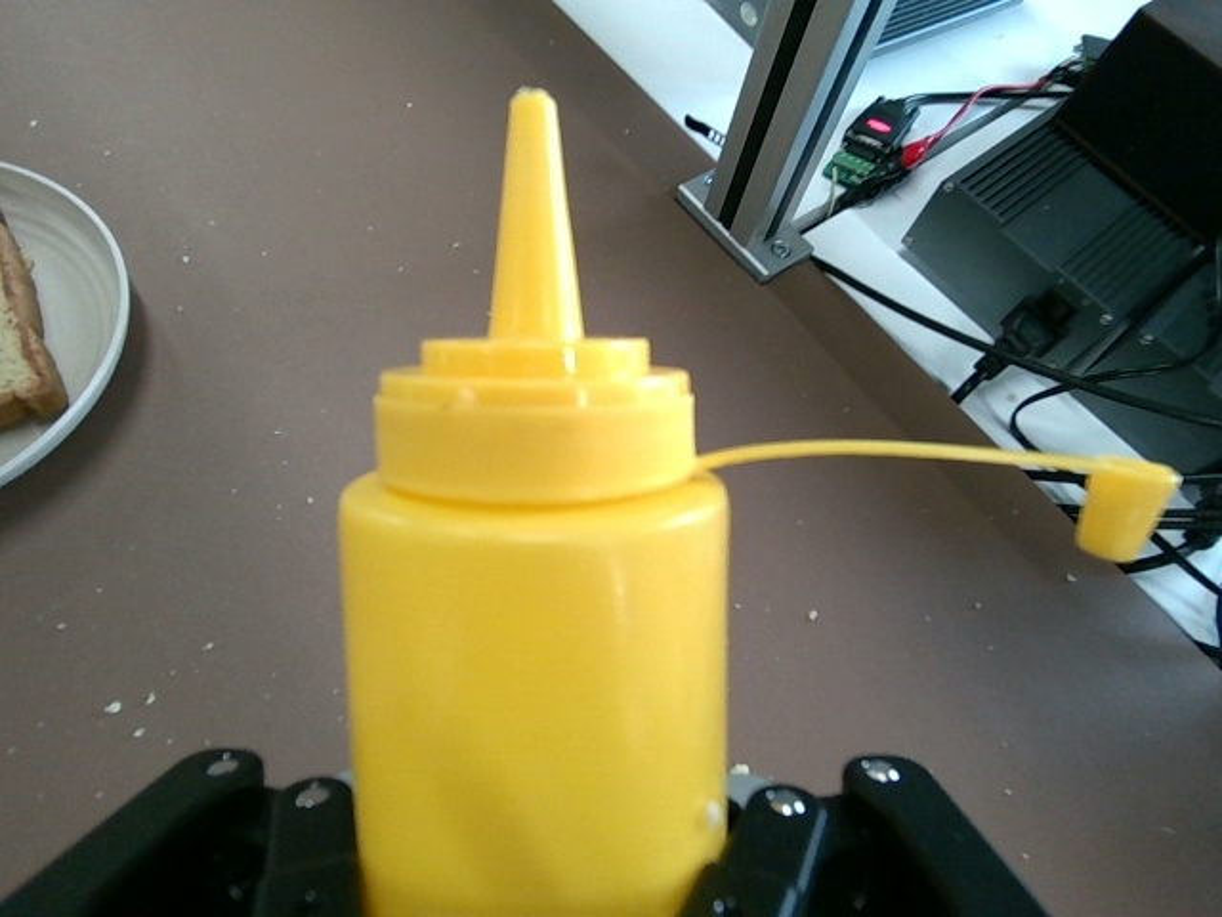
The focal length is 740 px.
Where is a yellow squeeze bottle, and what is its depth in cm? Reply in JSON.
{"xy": [531, 535], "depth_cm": 7.7}
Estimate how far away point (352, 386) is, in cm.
35.6
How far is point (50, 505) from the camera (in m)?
0.312
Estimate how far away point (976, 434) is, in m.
0.397
